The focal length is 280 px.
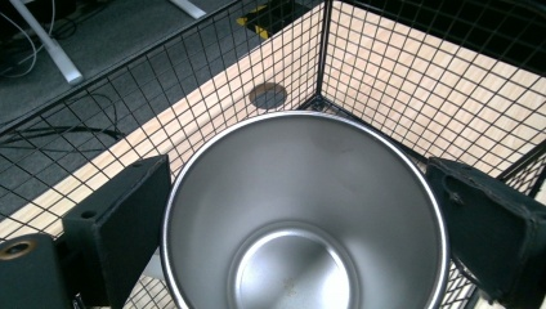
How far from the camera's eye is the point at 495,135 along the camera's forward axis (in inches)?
12.25

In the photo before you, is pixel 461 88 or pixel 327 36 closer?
pixel 327 36

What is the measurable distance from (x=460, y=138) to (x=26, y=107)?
1.690m

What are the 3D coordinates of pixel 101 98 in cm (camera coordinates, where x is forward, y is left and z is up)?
(123.6, 76.6, 25.1)

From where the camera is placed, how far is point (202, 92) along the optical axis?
377 millimetres

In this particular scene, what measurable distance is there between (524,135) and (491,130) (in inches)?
1.35

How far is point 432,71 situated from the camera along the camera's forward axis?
0.376 metres

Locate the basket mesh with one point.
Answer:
(414, 84)

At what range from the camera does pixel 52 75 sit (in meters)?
1.414

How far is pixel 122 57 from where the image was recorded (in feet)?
4.848

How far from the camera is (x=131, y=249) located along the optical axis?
0.072 m

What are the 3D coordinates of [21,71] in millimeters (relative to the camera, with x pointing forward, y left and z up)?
(1437, 1304, 432)

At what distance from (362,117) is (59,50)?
1.748m

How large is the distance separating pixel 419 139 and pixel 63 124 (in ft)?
4.469

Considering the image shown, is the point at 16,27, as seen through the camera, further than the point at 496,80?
Yes

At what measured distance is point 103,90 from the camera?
1278mm

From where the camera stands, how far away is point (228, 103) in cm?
36.0
